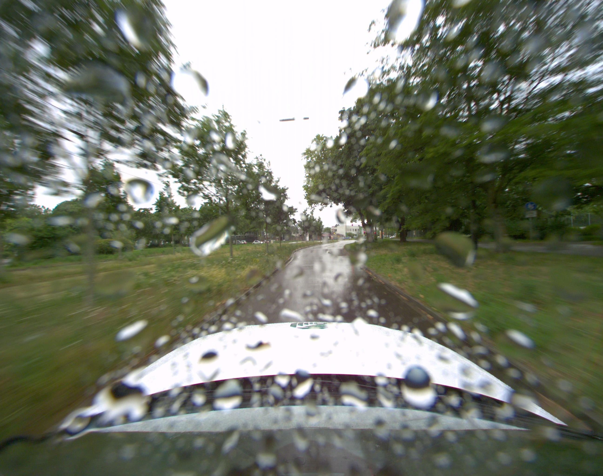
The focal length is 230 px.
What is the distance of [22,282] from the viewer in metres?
9.11

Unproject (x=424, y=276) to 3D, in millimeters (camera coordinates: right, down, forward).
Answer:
(3784, 1256, 7167)

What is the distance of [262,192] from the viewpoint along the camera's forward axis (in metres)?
16.1

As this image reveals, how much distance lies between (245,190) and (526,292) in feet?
32.9

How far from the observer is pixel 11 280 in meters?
8.95

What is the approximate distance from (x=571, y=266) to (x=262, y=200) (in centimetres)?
1489

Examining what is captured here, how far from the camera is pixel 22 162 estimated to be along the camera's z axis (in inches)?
140

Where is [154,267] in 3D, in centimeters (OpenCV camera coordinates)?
(-892, 179, 1331)

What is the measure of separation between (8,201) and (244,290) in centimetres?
1300

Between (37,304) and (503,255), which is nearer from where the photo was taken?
(37,304)

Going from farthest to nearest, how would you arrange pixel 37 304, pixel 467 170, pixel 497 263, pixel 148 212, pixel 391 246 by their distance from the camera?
pixel 148 212 → pixel 391 246 → pixel 467 170 → pixel 497 263 → pixel 37 304

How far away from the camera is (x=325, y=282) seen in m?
7.53

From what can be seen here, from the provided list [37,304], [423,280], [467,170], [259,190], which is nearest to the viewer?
[37,304]

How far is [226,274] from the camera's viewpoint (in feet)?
20.9

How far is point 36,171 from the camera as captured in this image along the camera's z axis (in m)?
3.65

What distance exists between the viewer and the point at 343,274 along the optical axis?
9298 mm

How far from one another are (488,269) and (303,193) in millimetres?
24715

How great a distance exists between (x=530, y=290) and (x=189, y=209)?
64.1m

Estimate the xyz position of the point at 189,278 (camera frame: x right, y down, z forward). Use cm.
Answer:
(-285, 100, 552)

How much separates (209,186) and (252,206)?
7880 mm

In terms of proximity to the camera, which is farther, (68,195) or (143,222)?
(143,222)

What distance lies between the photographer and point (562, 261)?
21.6 feet

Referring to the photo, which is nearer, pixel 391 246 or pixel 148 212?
pixel 391 246
